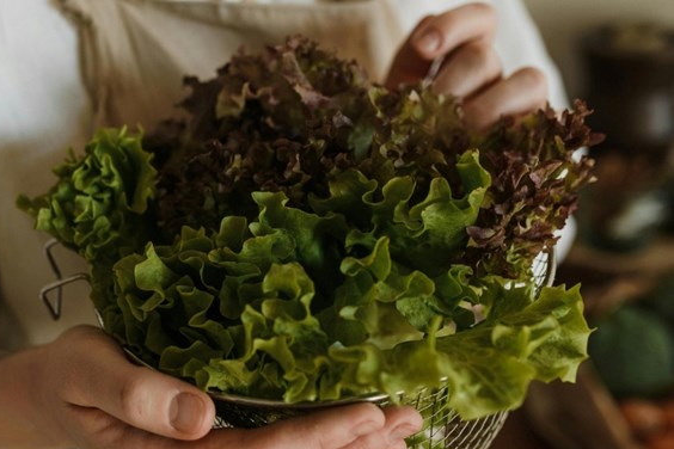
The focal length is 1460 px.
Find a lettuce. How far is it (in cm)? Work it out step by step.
Position in the image: (330, 238)
Edges: (19, 204), (578, 295)
Apparent size = sqrt((578 - 19)^2 + (295 - 204)^2) = 566 px
Physical size ≈ 24.6 cm
Distance = focal length * physical size / apparent size = 1460 * 24.6 / 566 = 63.5 cm
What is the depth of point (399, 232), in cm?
62.6
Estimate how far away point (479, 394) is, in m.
0.573
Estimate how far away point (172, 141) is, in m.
0.736
